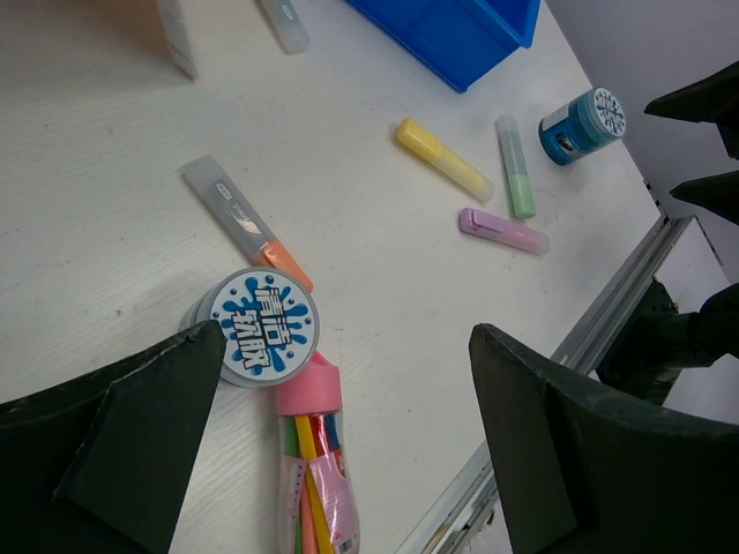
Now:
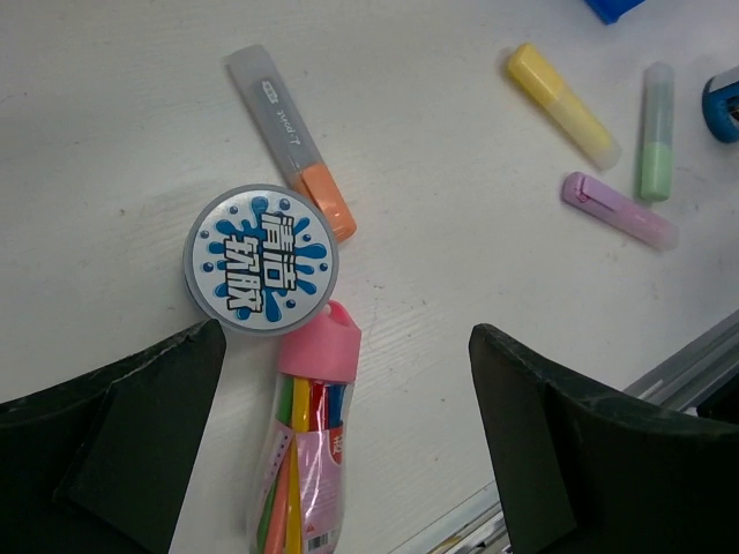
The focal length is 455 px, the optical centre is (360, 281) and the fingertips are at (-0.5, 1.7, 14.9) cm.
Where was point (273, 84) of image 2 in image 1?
[225, 184]
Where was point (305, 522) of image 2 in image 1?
[333, 531]
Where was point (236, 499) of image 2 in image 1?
[264, 536]
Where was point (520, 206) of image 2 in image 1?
[431, 242]
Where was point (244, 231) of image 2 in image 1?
[244, 306]
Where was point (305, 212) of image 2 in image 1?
[285, 282]
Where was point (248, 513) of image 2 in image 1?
[280, 540]
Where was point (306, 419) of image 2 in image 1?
[313, 447]
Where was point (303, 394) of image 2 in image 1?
[305, 427]
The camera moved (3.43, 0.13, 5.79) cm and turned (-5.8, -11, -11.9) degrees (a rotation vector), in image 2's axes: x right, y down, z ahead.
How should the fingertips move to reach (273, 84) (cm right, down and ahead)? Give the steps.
Match in image 1: (225, 184)
Lens distortion: small
Without the rotation = (225, 184) rotated by (5.8, 11, 11.9) degrees = (340, 122)
Parallax in x = 340 - 273 = 67 px
Pixels from centre = 340 - 360 = -20 px
Depth = (focal length * move right - pixels from centre * move ahead) / parallax = (455 * 3.43 - (-20) * 5.79) / 67 = (1560.65 - (-115.8)) / 67 = 1676.45 / 67 = 25.0 cm
Right of the camera = (x - centre x) * depth / focal length = (273 - 360) * 25.0 / 455 = -4.8 cm
Down from the camera = (y - centre y) * depth / focal length = (84 - 281) * 25.0 / 455 = -10.8 cm
From the fingertips = (right, down, depth) - fingertips = (-4.8, -10.8, 25.0) - (-0.5, 1.7, 14.9) = (-4.3, -12.5, 10.1) cm
Would the fingertips close on that exact spot? no
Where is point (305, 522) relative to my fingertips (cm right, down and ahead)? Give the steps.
Match in image 1: (333, 531)
Lens distortion: small
Without the rotation = (333, 531) rotated by (5.8, 11, 11.9) degrees = (375, 472)
Parallax in x = 375 - 305 = 70 px
Pixels from centre = 375 - 360 = 15 px
Depth = (focal length * move right - pixels from centre * move ahead) / parallax = (455 * 3.43 - 15 * 5.79) / 70 = (1560.65 - 86.85) / 70 = 1473.8 / 70 = 21.1 cm
Right of the camera = (x - centre x) * depth / focal length = (305 - 360) * 21.1 / 455 = -2.6 cm
Down from the camera = (y - centre y) * depth / focal length = (522 - 281) * 21.1 / 455 = 11.2 cm
From the fingertips = (right, down, depth) - fingertips = (-2.6, 11.2, 21.1) - (-0.5, 1.7, 14.9) = (-2.1, 9.5, 6.2) cm
Would the fingertips close on that exact spot? no
